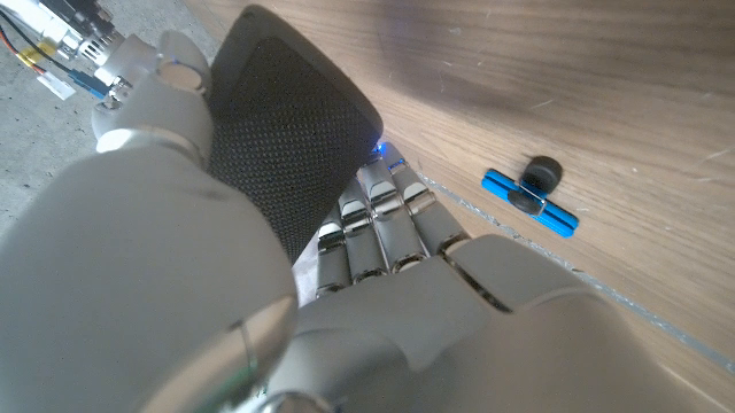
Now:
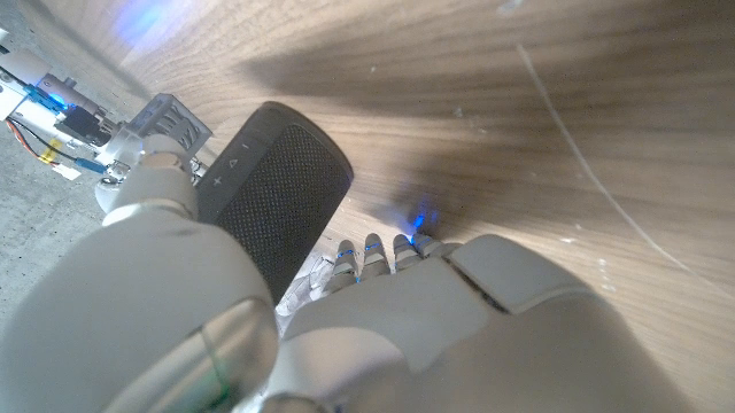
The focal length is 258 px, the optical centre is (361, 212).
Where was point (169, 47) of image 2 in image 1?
out of view
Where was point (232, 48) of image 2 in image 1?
out of view
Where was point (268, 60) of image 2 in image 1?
out of view
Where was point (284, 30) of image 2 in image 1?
out of view
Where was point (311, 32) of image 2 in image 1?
out of view
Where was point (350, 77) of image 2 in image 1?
out of view
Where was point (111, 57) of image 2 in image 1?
out of view
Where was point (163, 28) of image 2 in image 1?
out of view
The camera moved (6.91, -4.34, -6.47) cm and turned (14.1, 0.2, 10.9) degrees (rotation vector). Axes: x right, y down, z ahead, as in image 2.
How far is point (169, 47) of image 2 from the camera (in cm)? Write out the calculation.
Match in image 1: out of view, so can't triangulate
Depth by eye ≈ 18.4 cm
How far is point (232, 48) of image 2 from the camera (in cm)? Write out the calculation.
Match in image 1: out of view, so can't triangulate
Depth by eye ≈ 13.8 cm
